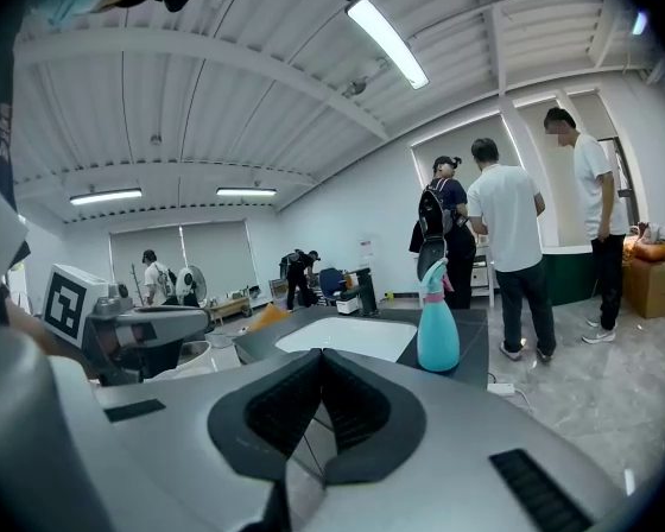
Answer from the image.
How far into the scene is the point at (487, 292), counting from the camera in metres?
1.88 meters or so.

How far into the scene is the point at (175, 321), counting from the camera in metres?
0.14 meters or so.

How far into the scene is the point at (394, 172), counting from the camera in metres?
2.92 meters or so.

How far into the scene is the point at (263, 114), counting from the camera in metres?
1.73 meters or so.

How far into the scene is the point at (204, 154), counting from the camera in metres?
2.06 meters or so.

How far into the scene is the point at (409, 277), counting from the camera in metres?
3.10 meters or so.

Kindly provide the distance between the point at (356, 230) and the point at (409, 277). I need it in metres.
About 1.37 meters, straight-line.

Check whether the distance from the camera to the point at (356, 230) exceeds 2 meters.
Yes.

